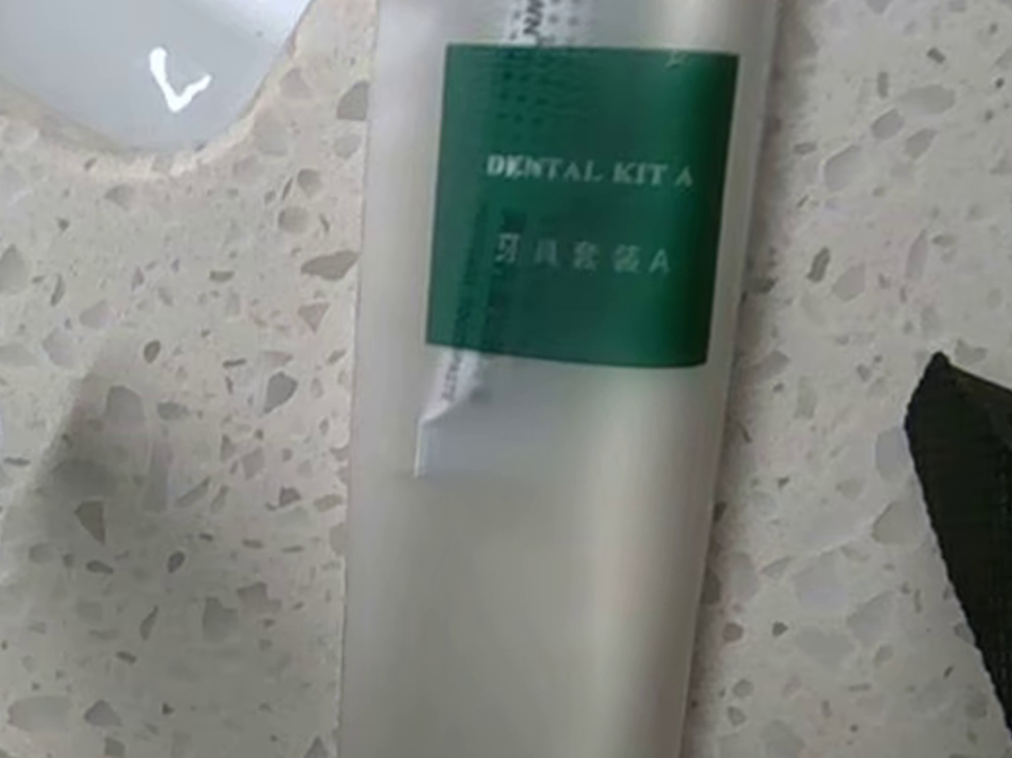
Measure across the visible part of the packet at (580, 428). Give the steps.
Actual span: about 3.7 cm
Edge pixels: (353, 420), (724, 434)
Span in pixels = sqrt((724 - 353)^2 + (434 - 420)^2) = 371 px
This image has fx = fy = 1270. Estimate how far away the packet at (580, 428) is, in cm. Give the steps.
Depth = focal length * actual span / span in pixels = 1270 * 3.7 / 371 = 12.7 cm
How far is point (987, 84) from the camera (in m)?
0.121
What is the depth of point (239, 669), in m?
0.144
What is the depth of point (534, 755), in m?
0.130
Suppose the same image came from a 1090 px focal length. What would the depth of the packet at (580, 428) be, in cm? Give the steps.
Depth = focal length * actual span / span in pixels = 1090 * 3.7 / 371 = 10.9 cm
